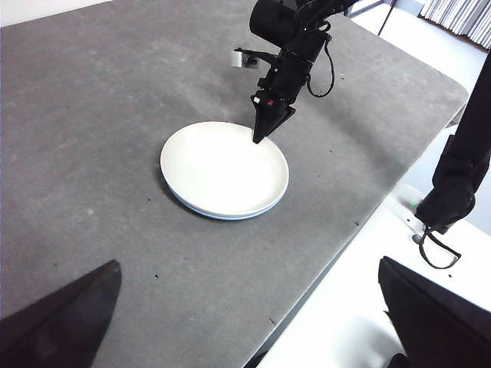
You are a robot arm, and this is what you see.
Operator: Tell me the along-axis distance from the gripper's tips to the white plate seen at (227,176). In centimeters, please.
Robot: ~42.9 cm.
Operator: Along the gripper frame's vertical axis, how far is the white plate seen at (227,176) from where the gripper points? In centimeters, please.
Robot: Down: 11.5 cm.
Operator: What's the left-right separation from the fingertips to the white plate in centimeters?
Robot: Left: 4.0 cm.
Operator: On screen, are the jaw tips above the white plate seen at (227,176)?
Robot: No.
